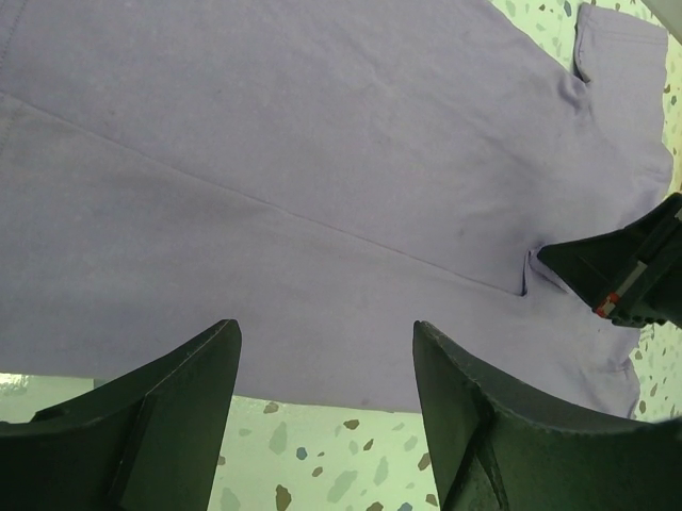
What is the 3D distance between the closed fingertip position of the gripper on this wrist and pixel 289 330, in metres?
0.130

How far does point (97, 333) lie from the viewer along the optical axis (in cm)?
21.6

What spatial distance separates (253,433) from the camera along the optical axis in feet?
0.867

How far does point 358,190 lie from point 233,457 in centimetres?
19.4

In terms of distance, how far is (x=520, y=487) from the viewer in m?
0.062

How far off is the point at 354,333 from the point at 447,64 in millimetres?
225

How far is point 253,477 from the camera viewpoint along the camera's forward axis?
266 mm

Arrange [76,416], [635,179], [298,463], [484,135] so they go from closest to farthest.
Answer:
[76,416], [298,463], [484,135], [635,179]

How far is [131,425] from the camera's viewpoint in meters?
0.071

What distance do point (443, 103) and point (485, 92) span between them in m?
0.052

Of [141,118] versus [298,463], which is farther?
[298,463]

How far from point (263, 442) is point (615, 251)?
11.47 inches

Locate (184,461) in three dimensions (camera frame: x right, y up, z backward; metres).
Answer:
(-0.038, -0.047, -0.095)

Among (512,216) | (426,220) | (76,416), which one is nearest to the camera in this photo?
(76,416)

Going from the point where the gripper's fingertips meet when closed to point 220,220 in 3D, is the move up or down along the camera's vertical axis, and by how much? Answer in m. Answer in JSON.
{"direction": "up", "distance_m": 0.047}

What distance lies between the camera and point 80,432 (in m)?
0.058

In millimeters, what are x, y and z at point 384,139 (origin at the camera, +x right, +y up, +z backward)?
(26, 87, -303)

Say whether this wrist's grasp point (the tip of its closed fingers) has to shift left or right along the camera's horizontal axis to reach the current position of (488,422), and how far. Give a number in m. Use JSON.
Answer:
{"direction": "right", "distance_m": 0.033}

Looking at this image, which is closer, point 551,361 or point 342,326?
point 342,326

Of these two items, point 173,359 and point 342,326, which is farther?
point 342,326

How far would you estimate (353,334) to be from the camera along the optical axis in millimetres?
299

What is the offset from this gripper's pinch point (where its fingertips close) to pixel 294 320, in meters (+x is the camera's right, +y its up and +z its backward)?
(-0.027, -0.017, -0.126)

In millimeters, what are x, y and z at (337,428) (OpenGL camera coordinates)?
(-8, -122, -297)

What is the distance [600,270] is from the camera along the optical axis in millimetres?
323

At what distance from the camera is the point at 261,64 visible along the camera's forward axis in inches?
9.96

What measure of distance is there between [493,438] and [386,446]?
0.904 ft
